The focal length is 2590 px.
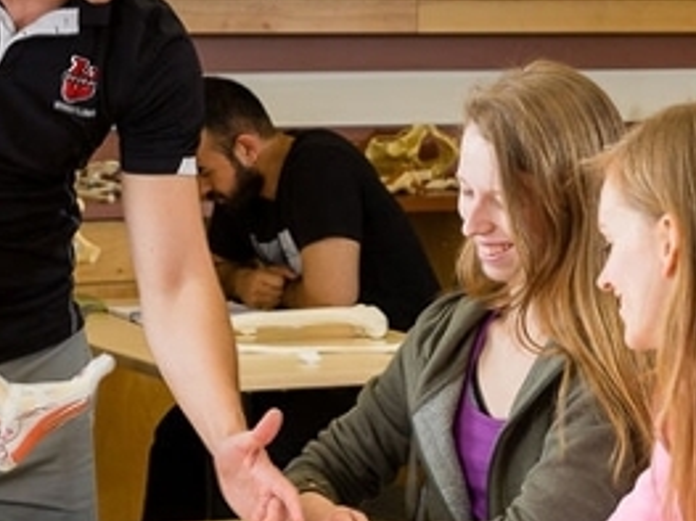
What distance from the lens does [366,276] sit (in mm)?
5318

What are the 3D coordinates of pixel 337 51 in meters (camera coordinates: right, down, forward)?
(-0.03, -0.57, 7.03)

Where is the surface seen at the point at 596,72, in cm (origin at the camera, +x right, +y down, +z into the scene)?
(71, -53, 736)

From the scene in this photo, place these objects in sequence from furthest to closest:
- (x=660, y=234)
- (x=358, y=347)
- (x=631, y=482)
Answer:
(x=358, y=347)
(x=631, y=482)
(x=660, y=234)

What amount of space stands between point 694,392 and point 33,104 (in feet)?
3.06

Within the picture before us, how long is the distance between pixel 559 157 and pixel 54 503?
73 centimetres

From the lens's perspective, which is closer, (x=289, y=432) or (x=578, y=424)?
(x=578, y=424)

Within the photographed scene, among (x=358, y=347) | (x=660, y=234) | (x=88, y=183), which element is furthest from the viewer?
(x=88, y=183)

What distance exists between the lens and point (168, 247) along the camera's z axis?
10.0 feet

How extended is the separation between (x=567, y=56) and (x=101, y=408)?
7.12 feet

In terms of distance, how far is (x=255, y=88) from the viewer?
22.7ft

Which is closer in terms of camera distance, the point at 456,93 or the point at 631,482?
the point at 631,482

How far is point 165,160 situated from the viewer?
9.95 feet

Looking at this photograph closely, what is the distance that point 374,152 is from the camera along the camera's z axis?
22.2 feet

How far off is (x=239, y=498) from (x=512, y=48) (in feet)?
15.0

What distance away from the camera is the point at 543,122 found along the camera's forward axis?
9.42 feet

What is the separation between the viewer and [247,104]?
17.3 feet

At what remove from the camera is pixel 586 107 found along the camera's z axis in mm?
2906

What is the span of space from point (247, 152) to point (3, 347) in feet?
7.71

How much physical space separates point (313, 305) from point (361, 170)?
0.30 meters

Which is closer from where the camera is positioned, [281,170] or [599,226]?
[599,226]

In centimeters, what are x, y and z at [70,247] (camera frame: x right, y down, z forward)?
(-33, -2, 310)

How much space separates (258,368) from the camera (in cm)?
467
